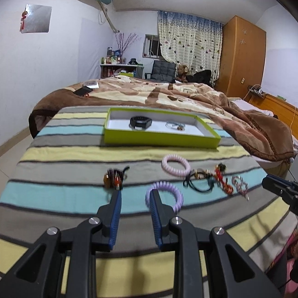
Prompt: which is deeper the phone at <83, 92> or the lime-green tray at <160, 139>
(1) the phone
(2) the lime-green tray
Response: (1) the phone

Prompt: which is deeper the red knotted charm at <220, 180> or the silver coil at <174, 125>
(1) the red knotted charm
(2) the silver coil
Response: (2) the silver coil

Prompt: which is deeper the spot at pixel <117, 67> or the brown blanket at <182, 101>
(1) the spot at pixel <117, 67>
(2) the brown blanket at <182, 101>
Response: (1) the spot at pixel <117, 67>

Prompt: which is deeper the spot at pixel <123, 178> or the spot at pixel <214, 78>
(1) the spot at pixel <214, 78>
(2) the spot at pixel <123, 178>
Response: (1) the spot at pixel <214, 78>

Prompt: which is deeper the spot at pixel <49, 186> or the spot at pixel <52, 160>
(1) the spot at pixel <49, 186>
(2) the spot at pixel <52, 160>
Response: (2) the spot at pixel <52, 160>

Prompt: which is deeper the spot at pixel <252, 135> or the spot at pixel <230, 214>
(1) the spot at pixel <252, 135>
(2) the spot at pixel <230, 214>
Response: (1) the spot at pixel <252, 135>

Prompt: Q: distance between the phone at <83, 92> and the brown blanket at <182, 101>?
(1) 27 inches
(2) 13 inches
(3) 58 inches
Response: (1) 27 inches

